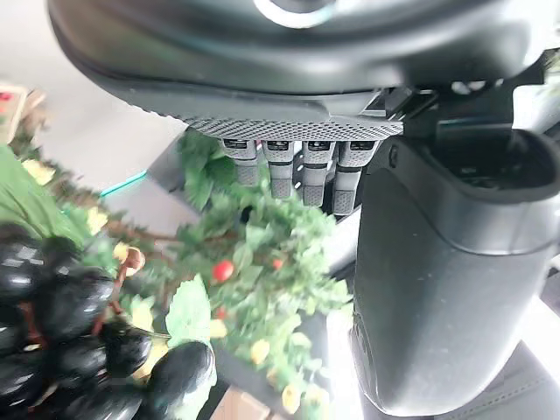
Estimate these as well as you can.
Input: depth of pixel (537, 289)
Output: 5.1 centimeters.
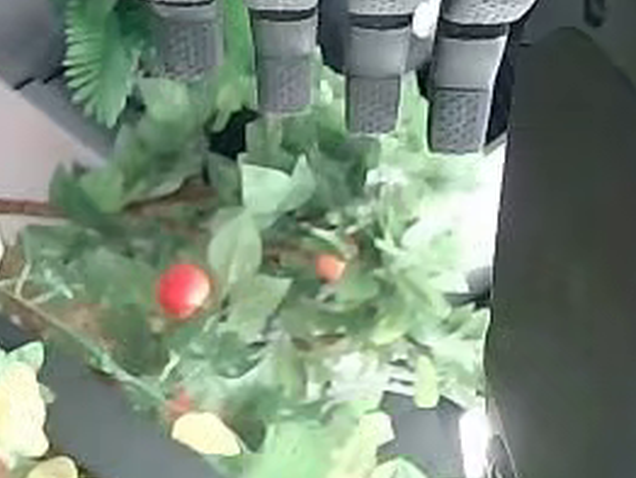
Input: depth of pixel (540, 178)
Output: 8.6 centimeters.
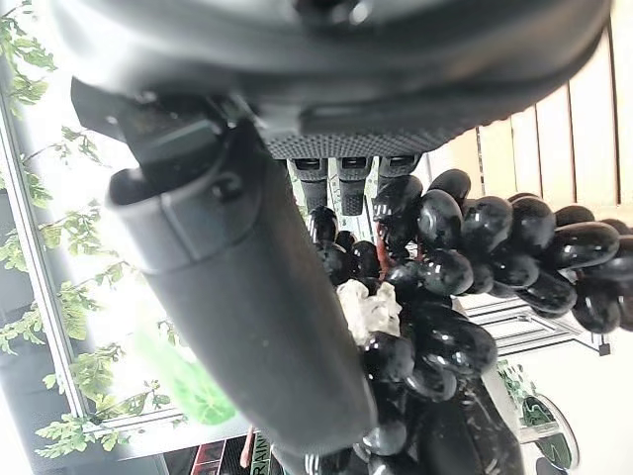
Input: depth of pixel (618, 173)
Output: 39.4 centimeters.
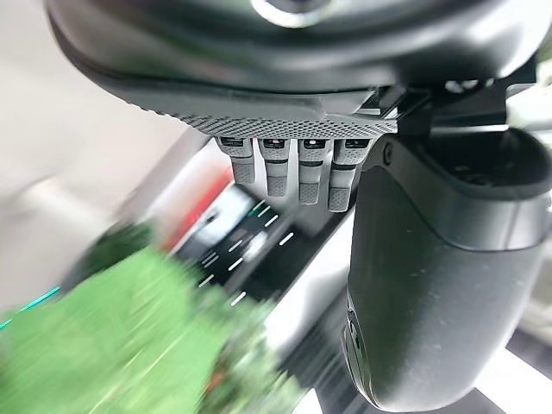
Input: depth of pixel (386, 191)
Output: 7.2 centimeters.
